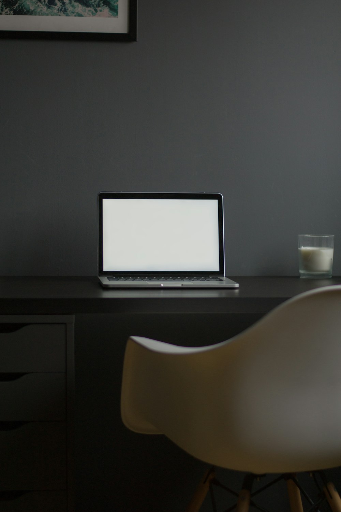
[request] Is the camera more than 3 m away from the laptop seen at (161, 240)? Return a boolean.
[reply] False
[request] Depth reading at the glass candle holder seen at (316, 255)? Roughly is fine.
[reply] Roughly 1.8 m.
[request] distance camera the white candle wax seen at (316, 259)
Roughly is fine.
[reply] Roughly 1.8 m.
[request] Looking at this photo, what's the depth of the laptop screen bezel seen at (160, 196)? Roughly is fine.
[reply] Roughly 1.8 m.
